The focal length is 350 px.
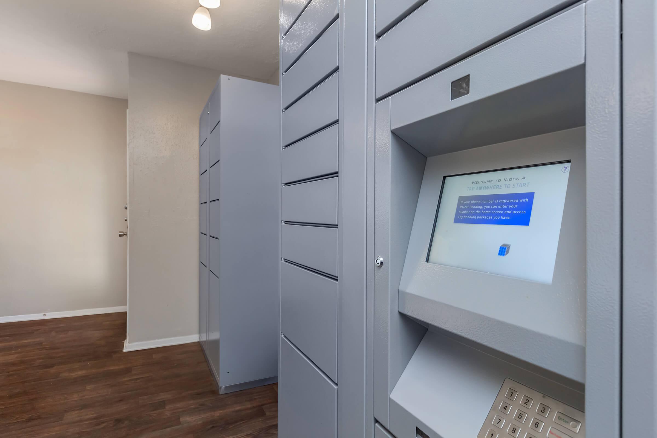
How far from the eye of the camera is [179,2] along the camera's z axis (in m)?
2.33

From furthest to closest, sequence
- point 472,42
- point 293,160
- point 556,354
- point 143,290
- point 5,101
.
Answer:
point 5,101 → point 143,290 → point 293,160 → point 472,42 → point 556,354

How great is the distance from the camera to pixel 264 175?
2.48 metres

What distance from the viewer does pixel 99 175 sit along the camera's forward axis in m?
4.15

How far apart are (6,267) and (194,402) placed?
320 centimetres

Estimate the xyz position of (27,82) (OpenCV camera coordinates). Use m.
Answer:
(-3.29, -1.49, 3.78)

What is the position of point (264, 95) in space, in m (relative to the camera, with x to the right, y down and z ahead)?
(-0.46, -0.89, 2.48)

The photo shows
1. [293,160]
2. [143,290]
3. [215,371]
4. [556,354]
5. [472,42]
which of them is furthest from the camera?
[143,290]

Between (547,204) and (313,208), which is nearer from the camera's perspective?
(547,204)

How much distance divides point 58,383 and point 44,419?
0.49 meters

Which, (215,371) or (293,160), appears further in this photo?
(215,371)

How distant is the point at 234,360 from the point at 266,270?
2.10ft

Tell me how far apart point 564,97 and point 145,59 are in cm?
352

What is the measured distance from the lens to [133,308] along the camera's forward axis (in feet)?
10.1

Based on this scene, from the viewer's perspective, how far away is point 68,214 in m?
4.04

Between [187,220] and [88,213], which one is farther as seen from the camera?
[88,213]

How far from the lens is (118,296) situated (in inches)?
167

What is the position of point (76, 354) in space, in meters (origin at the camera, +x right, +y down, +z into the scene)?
(-2.14, 1.15, 2.93)

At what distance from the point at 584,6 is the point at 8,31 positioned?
3856 mm

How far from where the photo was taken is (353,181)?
2.88 feet

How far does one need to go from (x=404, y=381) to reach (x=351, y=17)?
0.89 meters

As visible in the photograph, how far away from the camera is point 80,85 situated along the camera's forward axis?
12.6ft

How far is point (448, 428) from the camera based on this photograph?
1.93 feet
